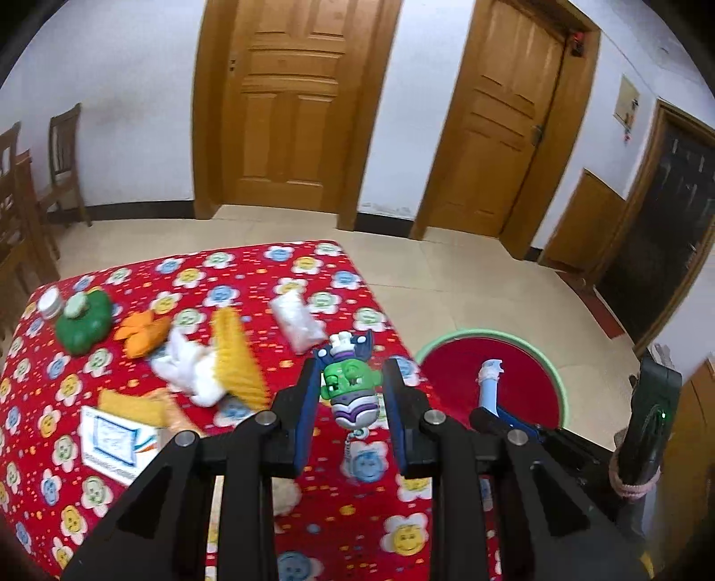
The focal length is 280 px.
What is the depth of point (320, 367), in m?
0.12
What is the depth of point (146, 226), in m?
1.33
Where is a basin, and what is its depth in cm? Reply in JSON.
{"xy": [559, 389], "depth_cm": 29.4}
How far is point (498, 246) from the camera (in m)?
1.93
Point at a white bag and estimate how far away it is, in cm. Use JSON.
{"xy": [297, 320], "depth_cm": 26.1}
